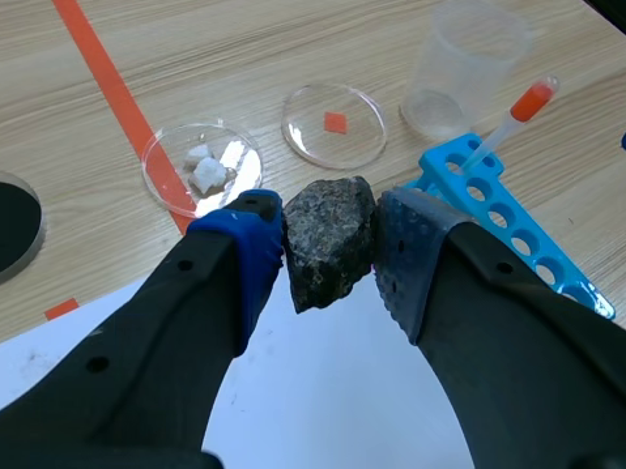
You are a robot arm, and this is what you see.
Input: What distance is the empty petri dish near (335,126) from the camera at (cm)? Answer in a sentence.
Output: It's roughly 44.4 centimetres from the lens.
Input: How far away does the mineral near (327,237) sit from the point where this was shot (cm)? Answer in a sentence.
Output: The mineral near (327,237) sits about 14.2 centimetres away.
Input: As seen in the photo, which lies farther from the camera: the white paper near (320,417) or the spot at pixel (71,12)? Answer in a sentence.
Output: I'd go with the spot at pixel (71,12).
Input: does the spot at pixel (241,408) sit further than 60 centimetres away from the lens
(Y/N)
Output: N
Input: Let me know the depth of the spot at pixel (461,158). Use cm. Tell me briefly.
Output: Close to 35.8 centimetres.
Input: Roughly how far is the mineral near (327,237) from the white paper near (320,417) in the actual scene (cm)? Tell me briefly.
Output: Straight line: 21.2 centimetres.
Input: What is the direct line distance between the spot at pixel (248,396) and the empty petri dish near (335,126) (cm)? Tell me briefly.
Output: Best guess: 23.8 centimetres.
